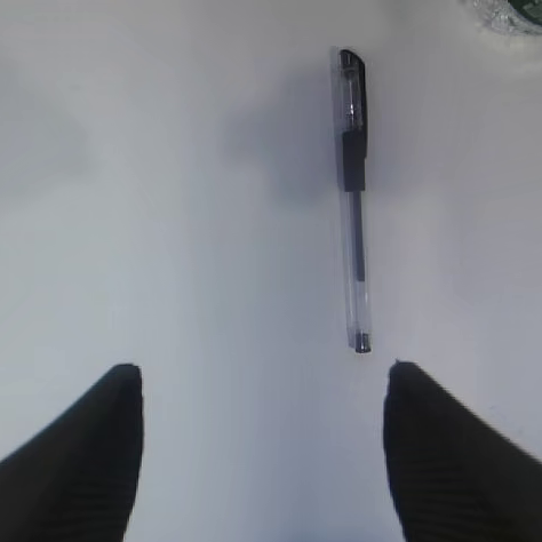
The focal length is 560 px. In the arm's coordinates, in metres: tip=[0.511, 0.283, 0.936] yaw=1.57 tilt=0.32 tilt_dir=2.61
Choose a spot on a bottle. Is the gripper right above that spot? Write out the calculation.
Bottle: at (517, 22)
Spot straight below the gripper: (206, 290)
Offset right in the image ~ 0.147 m
Offset up in the image ~ 0.130 m
Image right, in the arm's axes = (cos(yaw), sin(yaw)) = (cos(1.57), sin(1.57)) = (0.001, 1.000)
Image up, in the arm's axes = (-sin(yaw), cos(yaw)) = (-1.000, 0.001)
Move = offset right * image right + offset up * image up = 0.147 * (0.001, 1.000) + 0.130 * (-1.000, 0.001) = (-0.130, 0.147) m
New position = tip + move = (0.511, 0.283) + (-0.130, 0.147) = (0.381, 0.430) m
Distance to move = sqrt((-0.130)**2 + 0.147**2) = 0.196 m
Lined up (within 0.02 m)? 0.196 >= 0.02, so no
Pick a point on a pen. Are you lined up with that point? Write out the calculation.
Pen: at (353, 140)
Spot straight below the gripper: (206, 290)
Offset right in the image ~ 0.072 m
Offset up in the image ~ 0.075 m
Image right, in the arm's axes = (cos(yaw), sin(yaw)) = (cos(1.57), sin(1.57)) = (0.001, 1.000)
Image up, in the arm's axes = (-sin(yaw), cos(yaw)) = (-1.000, 0.001)
Move = offset right * image right + offset up * image up = 0.072 * (0.001, 1.000) + 0.075 * (-1.000, 0.001) = (-0.075, 0.072) m
New position = tip + move = (0.511, 0.283) + (-0.075, 0.072) = (0.436, 0.355) m
Distance to move = sqrt((-0.075)**2 + 0.072**2) = 0.104 m
Lined up (within 0.02 m)? 0.104 >= 0.02, so no
